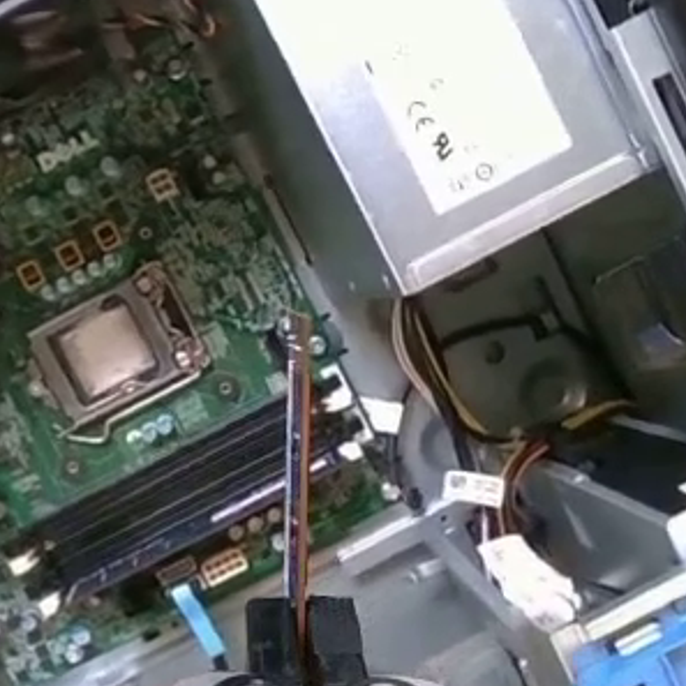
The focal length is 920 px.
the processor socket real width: 7 centimeters
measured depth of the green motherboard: 39 centimeters
